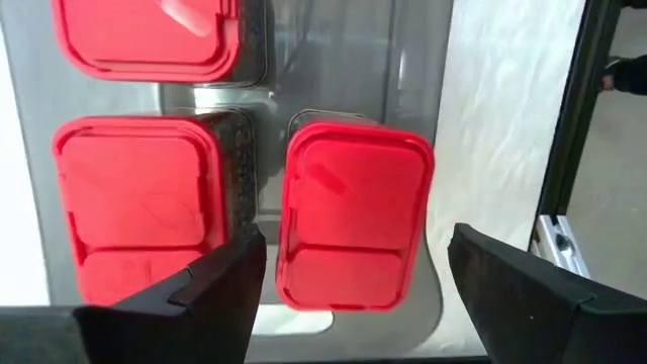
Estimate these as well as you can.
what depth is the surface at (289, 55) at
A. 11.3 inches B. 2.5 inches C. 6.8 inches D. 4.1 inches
C

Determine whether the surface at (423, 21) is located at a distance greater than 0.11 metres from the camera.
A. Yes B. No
A

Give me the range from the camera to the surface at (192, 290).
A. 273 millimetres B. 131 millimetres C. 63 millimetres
C

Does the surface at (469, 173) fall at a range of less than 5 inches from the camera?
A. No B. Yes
A

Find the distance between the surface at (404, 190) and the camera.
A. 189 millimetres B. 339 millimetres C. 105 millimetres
C

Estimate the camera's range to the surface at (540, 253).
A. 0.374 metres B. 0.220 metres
B

